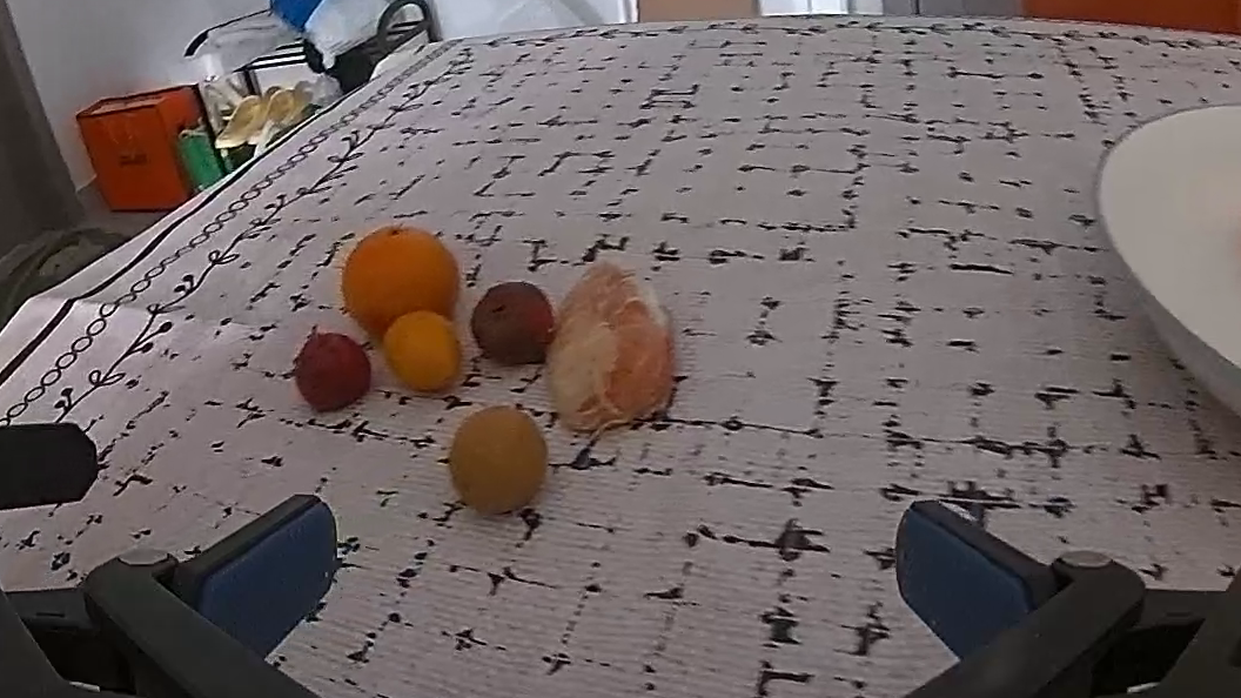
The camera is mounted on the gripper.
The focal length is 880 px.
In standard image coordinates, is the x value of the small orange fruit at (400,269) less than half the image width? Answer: Yes
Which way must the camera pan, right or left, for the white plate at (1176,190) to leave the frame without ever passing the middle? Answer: Left
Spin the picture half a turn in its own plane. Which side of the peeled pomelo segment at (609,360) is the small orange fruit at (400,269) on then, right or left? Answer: Right
